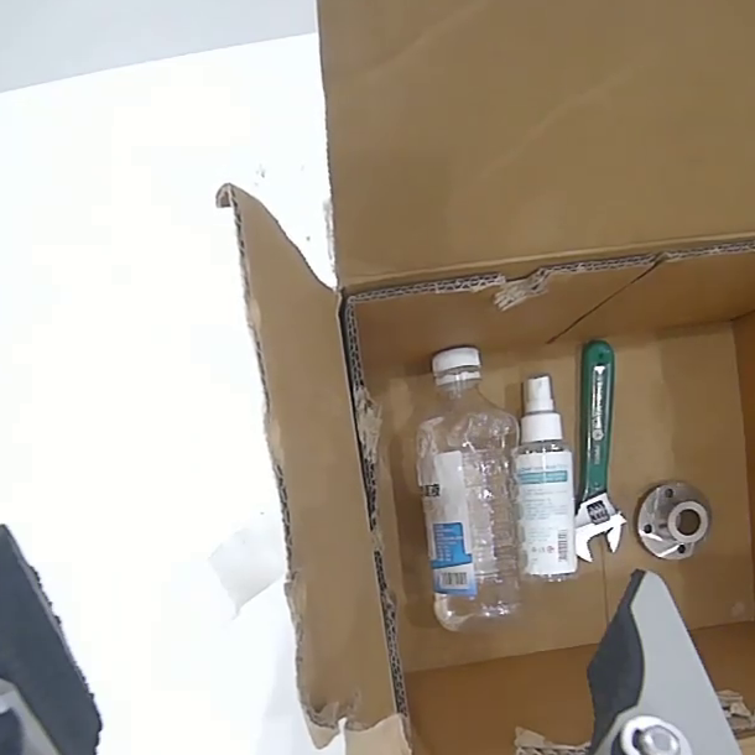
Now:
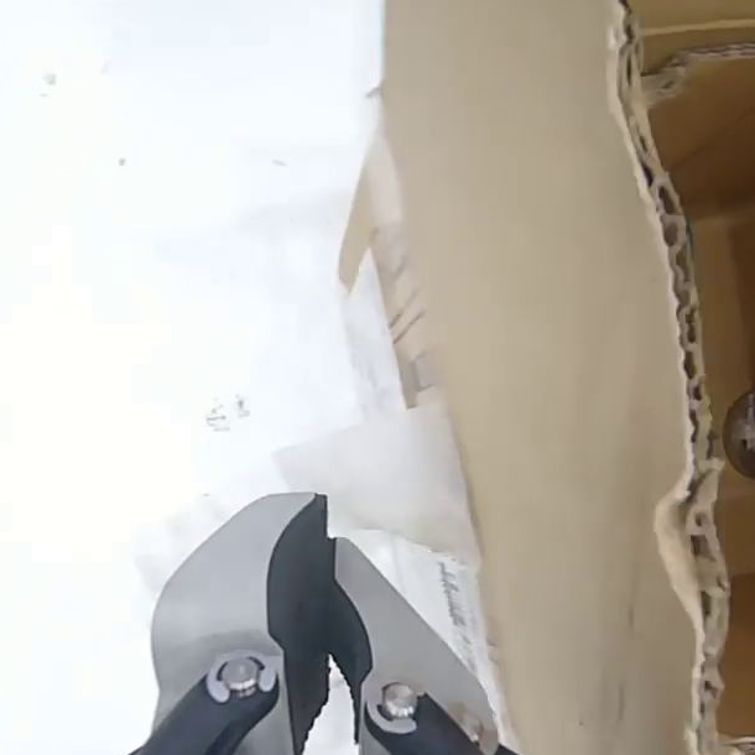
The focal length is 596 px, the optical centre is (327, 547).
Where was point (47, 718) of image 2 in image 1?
[197, 652]
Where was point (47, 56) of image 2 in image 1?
[260, 154]
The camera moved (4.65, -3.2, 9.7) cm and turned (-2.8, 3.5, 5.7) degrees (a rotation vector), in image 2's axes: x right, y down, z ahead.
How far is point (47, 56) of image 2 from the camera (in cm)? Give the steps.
Match in image 1: (260, 154)
Lens distortion: too large to triangulate
Estimated depth ≈ 29.4 cm
